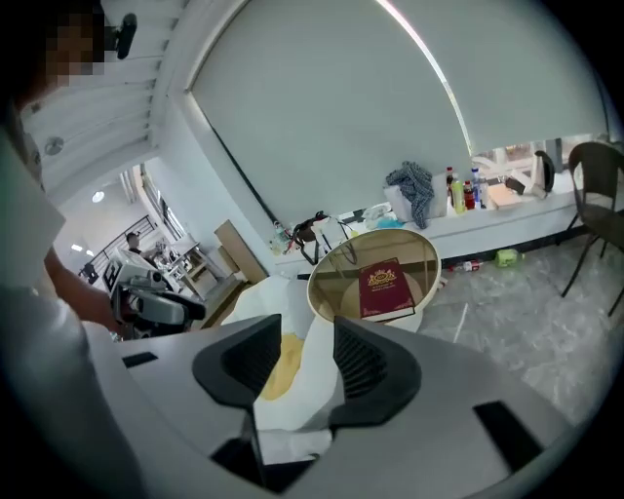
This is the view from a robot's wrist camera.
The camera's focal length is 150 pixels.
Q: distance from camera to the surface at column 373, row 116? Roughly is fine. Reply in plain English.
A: I'd estimate 66 centimetres.
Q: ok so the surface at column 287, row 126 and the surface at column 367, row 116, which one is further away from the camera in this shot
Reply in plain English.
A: The surface at column 287, row 126 is farther.
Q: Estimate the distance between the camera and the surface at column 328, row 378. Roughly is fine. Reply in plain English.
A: That's 45 centimetres.
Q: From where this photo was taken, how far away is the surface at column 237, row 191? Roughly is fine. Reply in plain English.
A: The camera is 139 centimetres from the surface at column 237, row 191.
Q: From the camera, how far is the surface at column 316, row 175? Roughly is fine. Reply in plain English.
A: Depth: 107 centimetres.
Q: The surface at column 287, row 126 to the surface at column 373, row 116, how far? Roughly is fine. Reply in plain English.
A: About 62 centimetres apart.
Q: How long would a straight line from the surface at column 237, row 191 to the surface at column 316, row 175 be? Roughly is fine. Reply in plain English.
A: It's about 86 centimetres.
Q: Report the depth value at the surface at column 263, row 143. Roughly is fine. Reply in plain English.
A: 109 centimetres.
